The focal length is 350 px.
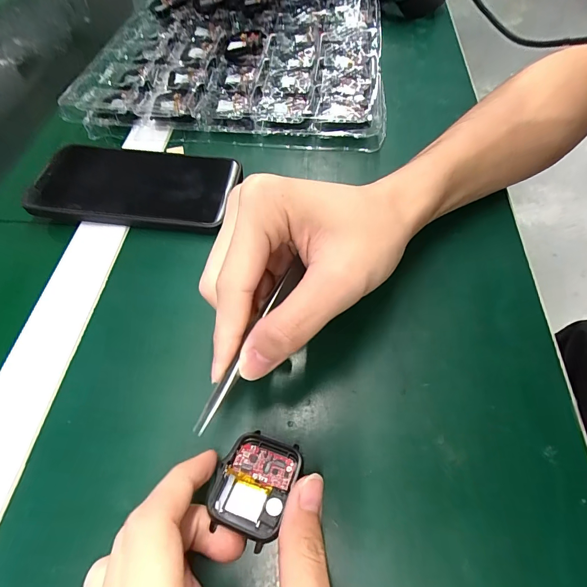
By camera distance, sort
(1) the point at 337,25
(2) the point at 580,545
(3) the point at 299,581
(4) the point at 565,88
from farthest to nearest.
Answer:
(1) the point at 337,25 > (4) the point at 565,88 > (2) the point at 580,545 > (3) the point at 299,581

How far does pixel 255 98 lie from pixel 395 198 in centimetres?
20.8

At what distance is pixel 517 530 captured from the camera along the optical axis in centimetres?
16.6

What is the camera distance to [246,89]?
0.341m

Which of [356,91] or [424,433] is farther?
[356,91]

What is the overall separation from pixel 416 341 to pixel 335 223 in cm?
9.6

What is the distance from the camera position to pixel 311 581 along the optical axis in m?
0.134

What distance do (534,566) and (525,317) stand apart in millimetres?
134

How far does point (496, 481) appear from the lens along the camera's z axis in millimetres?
179

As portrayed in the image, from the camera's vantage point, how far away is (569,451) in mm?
186

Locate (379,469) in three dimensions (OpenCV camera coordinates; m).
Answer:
(0.046, 0.094, 0.188)

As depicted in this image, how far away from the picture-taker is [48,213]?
0.888ft

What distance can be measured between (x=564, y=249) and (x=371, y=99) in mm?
1141

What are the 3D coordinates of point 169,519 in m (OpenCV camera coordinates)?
(-0.047, 0.086, 0.133)

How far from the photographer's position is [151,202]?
27.2 centimetres

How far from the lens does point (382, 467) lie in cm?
18.8

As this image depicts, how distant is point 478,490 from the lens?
0.577ft

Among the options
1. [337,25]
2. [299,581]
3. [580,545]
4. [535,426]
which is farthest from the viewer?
[337,25]

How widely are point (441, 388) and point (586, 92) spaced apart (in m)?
0.259

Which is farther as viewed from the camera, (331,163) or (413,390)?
(331,163)

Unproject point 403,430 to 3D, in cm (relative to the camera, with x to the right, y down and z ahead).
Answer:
(6.1, 7.7, 19.6)

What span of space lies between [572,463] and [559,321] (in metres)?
1.097
